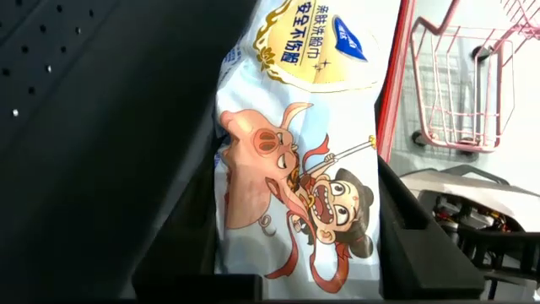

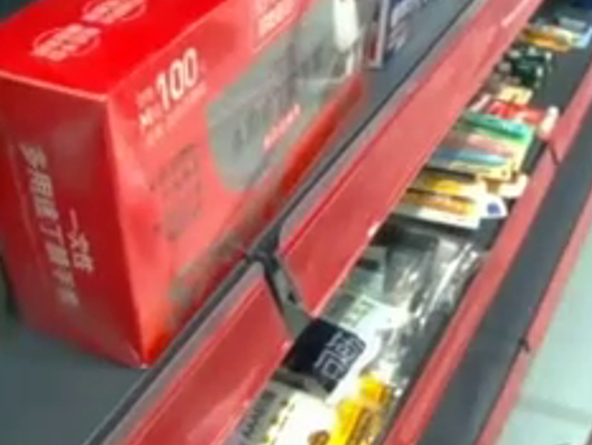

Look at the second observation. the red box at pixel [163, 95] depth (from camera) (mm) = 281
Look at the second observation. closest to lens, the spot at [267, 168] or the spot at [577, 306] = spot at [267, 168]
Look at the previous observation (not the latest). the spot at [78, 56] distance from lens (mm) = 272
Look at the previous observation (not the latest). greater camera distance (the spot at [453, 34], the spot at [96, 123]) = spot at [453, 34]
